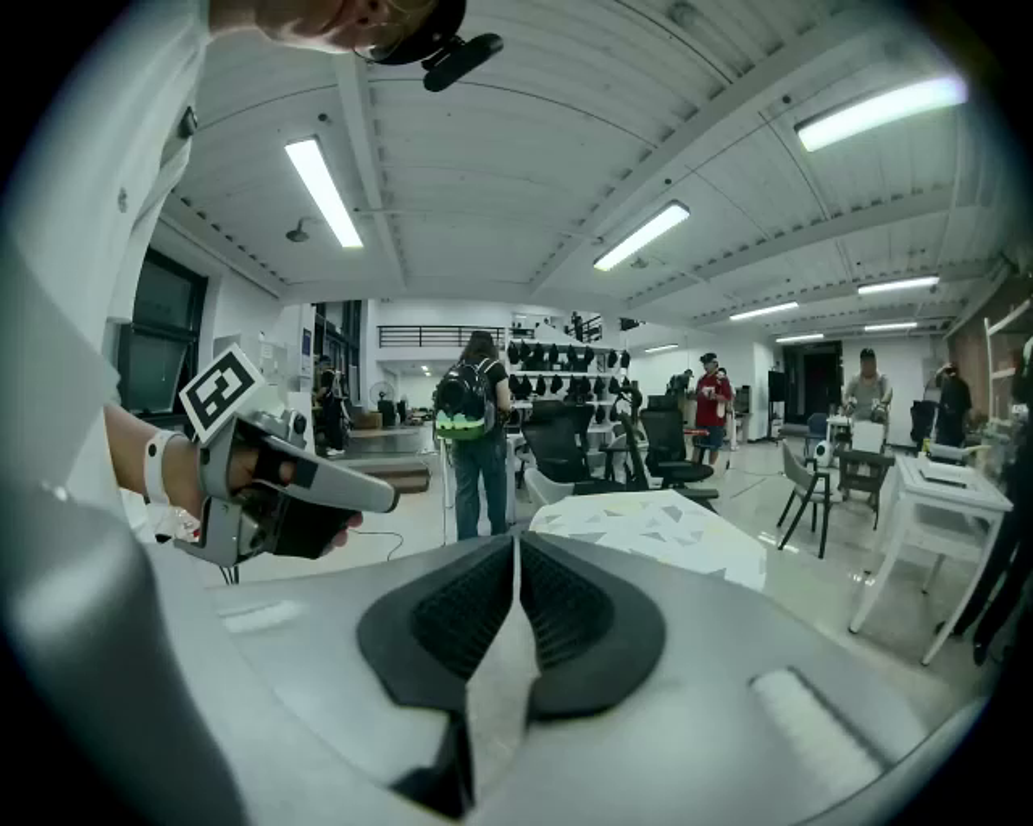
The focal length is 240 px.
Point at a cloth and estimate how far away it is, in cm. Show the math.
Location: (481, 457)
Edges: (458, 486), (506, 484)
Size in pixels = √((506 − 458)² + (486 − 484)²) = 48 px
Actual size ≈ 35.2 cm
Depth = focal length × actual size / size in pixels = 240 × 35.2 / 48 = 176.0 cm
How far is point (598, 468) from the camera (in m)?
2.002
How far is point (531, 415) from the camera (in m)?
1.986
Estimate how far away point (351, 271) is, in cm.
252.8
